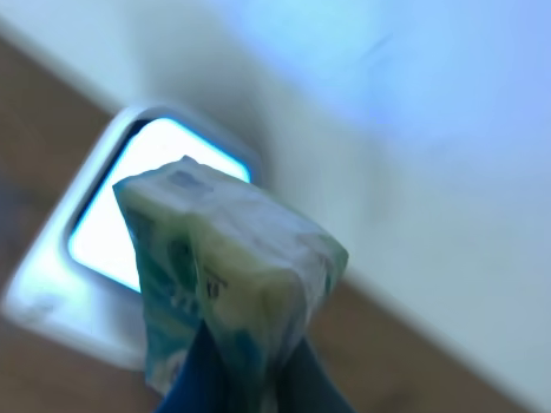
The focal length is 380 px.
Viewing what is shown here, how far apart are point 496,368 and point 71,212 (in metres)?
0.46

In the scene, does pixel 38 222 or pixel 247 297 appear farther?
pixel 38 222

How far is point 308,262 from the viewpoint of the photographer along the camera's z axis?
0.08 meters

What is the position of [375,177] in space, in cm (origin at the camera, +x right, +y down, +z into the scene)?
(6.7, -2.0, 26.6)

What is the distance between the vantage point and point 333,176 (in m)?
0.28

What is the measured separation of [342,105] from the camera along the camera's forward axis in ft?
0.74

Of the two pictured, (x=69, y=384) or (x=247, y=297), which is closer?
(x=247, y=297)

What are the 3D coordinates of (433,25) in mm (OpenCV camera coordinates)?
(71, -82, 180)

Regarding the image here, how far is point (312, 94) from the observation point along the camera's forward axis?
22.6 centimetres

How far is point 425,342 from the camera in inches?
15.42

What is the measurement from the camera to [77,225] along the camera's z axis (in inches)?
6.72

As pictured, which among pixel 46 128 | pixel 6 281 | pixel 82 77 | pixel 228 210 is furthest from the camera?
pixel 82 77

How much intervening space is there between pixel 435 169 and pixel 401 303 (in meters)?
0.19

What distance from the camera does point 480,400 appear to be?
0.41 meters

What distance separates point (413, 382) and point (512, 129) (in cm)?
25.2

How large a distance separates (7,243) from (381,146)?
231mm

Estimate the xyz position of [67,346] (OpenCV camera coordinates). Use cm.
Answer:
(-12.0, 8.1, 20.9)

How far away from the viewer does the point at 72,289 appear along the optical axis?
0.554 ft

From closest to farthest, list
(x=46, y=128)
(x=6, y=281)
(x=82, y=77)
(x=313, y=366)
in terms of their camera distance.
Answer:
(x=313, y=366)
(x=6, y=281)
(x=46, y=128)
(x=82, y=77)

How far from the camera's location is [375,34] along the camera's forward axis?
0.623 ft

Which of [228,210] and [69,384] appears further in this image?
[69,384]

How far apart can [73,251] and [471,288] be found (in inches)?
12.24
